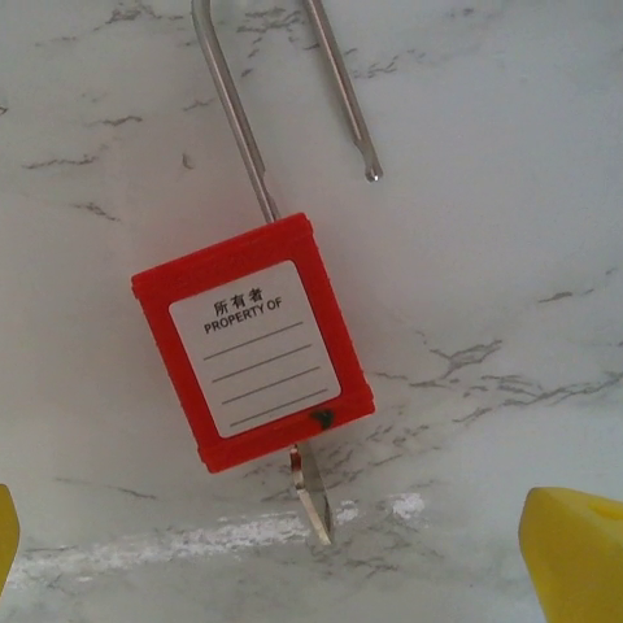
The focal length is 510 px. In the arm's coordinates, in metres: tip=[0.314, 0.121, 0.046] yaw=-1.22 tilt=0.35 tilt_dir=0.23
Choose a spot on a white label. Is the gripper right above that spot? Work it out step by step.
White label: at (249, 334)
Going straight down, the gripper lands at: (263, 446)
Offset right in the picture ≈ -0.004 m
Offset up in the picture ≈ 0.031 m
Picture right, in the arm's axes = (cos(yaw), sin(yaw)) = (cos(-1.22), sin(-1.22)) = (0.344, -0.939)
Picture up, in the arm's axes = (-sin(yaw), cos(yaw)) = (0.939, 0.344)
Move = offset right * picture right + offset up * picture up = -0.004 * (0.344, -0.939) + 0.031 * (0.939, 0.344) = (0.028, 0.014) m
New position = tip + move = (0.314, 0.121) + (0.028, 0.014) = (0.342, 0.135) m
Distance to move = sqrt(0.028^2 + 0.014^2) = 0.031 m
Lined up (within 0.02 m)? 0.031 >= 0.02, so no
